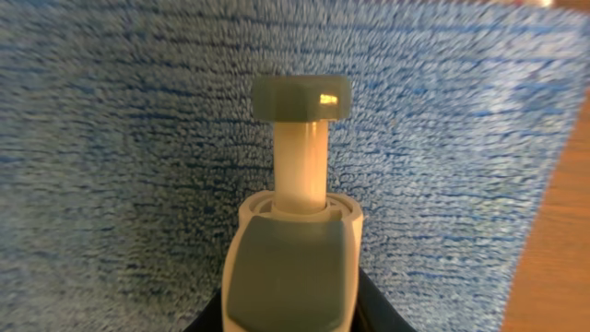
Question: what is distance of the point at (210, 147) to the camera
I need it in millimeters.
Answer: 96 mm

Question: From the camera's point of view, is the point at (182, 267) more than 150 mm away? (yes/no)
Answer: no

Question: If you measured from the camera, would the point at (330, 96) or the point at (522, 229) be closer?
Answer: the point at (330, 96)

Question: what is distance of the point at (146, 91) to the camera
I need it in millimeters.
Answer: 92 mm

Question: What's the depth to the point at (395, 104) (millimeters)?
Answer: 95 mm

